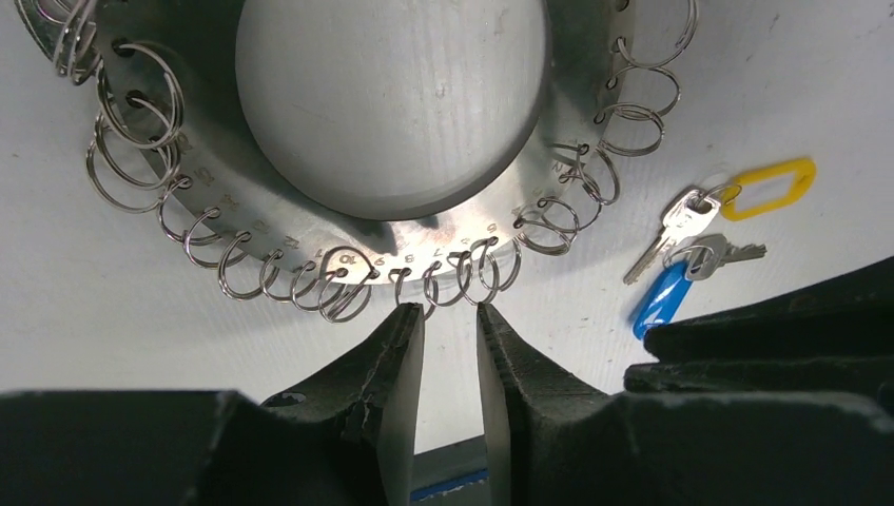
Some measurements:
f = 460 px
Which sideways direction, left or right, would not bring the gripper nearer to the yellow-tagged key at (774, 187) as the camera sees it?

Left

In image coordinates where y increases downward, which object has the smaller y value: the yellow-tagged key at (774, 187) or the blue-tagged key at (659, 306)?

The yellow-tagged key

